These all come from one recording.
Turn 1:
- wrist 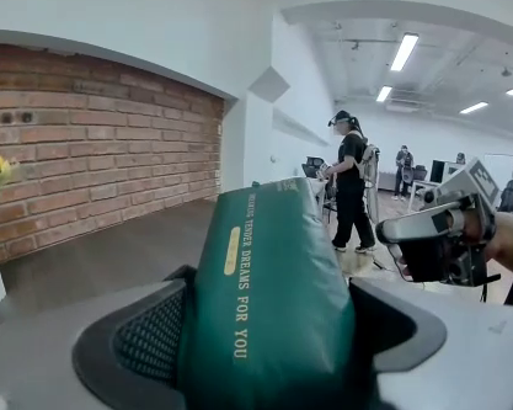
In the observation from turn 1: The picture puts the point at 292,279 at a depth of 0.07 m.
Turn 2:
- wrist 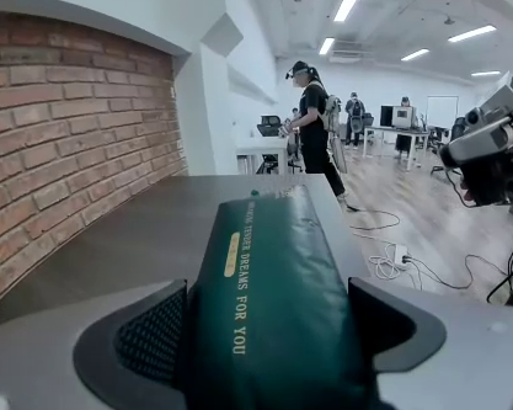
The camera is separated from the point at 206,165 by 1.10 m.
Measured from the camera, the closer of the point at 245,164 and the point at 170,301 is the point at 170,301.
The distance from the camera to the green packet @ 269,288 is 0.09 m.
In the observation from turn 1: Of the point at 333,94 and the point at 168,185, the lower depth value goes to the point at 168,185.
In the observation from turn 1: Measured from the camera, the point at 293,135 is 2.52 m away.
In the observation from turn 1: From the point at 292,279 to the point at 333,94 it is 5.71 m.
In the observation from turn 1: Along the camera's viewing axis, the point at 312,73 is 2.41 m out.
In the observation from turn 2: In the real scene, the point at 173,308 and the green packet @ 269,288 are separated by 0.05 m, point to point.
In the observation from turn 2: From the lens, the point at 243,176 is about 0.86 m away.
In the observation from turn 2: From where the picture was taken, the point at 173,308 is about 0.08 m away.
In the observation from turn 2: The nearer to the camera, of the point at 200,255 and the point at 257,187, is the point at 200,255.
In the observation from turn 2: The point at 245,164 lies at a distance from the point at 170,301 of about 2.12 m.
